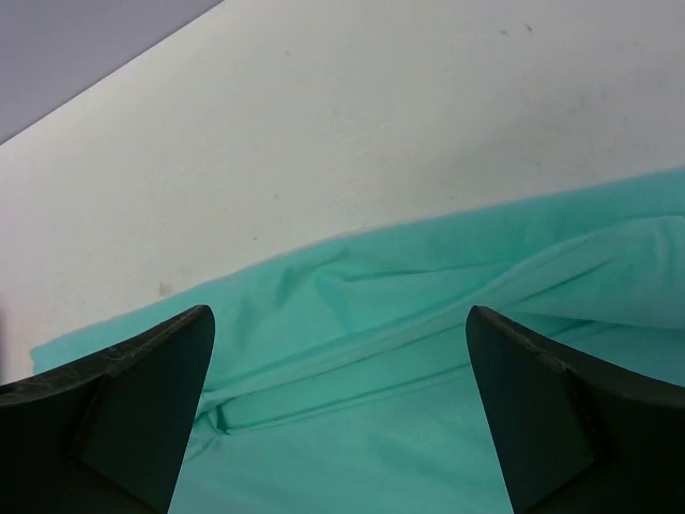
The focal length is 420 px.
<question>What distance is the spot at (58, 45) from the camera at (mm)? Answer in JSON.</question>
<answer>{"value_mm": 412}</answer>
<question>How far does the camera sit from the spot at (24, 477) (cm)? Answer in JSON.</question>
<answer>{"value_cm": 6.3}</answer>
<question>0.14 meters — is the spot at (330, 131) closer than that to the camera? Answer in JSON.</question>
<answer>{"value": false}</answer>
